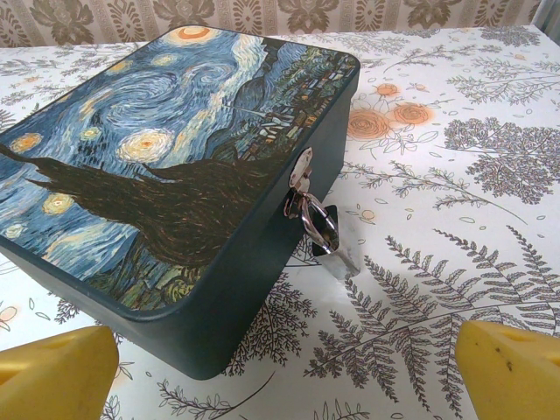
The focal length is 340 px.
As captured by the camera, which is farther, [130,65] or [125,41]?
[125,41]

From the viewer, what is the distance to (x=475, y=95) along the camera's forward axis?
11.45 inches

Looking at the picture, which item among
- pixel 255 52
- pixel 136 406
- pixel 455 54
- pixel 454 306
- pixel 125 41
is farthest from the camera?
pixel 125 41

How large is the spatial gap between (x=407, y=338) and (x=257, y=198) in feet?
0.33

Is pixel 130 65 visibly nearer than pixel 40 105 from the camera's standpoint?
Yes

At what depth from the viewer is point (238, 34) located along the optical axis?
0.21 meters

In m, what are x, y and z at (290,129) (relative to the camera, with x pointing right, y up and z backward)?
(0.004, 0.035, -0.149)

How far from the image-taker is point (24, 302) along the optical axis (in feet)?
0.60

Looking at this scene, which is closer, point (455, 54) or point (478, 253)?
point (478, 253)

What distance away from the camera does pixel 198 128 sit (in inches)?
5.95

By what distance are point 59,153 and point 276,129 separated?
9.2cm

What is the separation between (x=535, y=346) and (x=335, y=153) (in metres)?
0.15

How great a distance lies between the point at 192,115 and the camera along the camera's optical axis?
158mm

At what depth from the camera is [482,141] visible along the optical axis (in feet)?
0.83

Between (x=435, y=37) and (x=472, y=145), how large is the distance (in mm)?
184

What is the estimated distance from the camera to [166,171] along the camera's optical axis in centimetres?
13.4

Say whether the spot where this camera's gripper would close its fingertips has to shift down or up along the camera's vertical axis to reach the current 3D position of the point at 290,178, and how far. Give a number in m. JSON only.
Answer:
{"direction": "up", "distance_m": 0.048}

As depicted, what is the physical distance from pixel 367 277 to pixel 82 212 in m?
0.14

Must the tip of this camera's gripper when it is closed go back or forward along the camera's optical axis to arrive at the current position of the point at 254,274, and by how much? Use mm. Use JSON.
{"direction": "forward", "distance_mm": 54}

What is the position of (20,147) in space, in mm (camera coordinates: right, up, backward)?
(-113, 27, -146)

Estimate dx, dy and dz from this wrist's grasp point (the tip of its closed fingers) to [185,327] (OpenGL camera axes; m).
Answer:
(-0.031, -0.001, -0.013)

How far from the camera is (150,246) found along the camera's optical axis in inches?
4.43

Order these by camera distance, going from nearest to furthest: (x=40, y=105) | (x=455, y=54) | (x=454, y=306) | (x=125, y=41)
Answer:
(x=454, y=306) → (x=40, y=105) → (x=455, y=54) → (x=125, y=41)

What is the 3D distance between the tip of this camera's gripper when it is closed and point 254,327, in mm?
79

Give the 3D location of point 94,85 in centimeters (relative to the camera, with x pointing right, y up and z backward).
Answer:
(-9.9, 6.5, -17.8)

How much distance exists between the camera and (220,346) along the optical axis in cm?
14.1

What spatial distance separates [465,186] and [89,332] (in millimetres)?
223
